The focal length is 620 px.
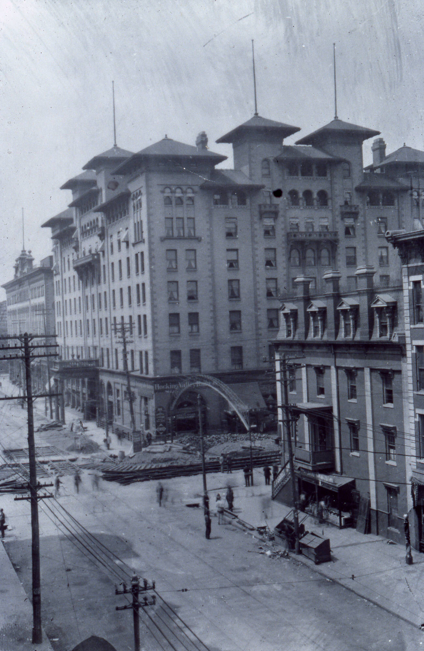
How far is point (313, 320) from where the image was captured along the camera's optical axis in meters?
35.8

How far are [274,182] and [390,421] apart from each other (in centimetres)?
3672

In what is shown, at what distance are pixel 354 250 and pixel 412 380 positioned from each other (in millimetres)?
37846

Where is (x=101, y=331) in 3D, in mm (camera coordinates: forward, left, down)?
(73750, 13073, 753)

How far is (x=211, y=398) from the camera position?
5766cm

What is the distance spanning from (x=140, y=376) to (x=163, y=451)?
10247 millimetres

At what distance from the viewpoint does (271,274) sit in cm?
6112

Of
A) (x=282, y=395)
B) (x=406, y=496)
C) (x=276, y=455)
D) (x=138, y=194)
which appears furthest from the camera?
(x=138, y=194)

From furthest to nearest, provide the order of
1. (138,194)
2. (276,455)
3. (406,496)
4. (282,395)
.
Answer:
1. (138,194)
2. (276,455)
3. (282,395)
4. (406,496)

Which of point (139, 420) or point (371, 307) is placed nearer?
point (371, 307)

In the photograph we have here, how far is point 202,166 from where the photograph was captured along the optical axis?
5831cm

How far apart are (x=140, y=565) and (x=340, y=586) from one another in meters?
8.60

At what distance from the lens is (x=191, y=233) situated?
5812 cm

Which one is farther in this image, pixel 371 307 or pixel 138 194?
pixel 138 194

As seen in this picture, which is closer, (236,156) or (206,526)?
(206,526)

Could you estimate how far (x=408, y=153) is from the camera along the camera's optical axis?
66188 millimetres

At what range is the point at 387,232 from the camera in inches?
1166

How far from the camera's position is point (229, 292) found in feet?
195

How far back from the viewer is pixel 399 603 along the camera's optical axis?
22.4 meters

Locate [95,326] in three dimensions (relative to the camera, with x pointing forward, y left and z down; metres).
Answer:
(76.56, 14.37, 0.14)

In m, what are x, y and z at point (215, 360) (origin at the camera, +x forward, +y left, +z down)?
(58.34, -0.35, 3.31)

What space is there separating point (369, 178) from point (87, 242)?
35.2m

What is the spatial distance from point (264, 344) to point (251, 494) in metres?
22.5
